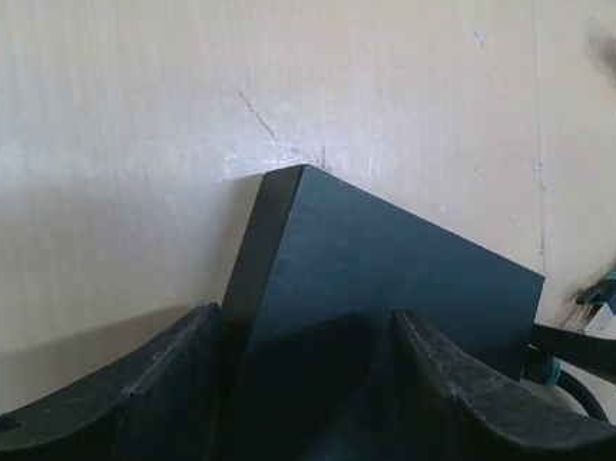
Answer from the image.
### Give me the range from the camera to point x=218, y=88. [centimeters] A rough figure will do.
roughly 16cm

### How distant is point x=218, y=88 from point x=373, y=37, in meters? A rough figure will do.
roughly 0.06m

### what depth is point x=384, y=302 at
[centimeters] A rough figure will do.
roughly 16cm

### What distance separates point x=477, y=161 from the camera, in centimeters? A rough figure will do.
roughly 20cm

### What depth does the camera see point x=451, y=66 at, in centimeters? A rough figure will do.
roughly 20cm

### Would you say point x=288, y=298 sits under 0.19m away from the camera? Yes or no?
yes

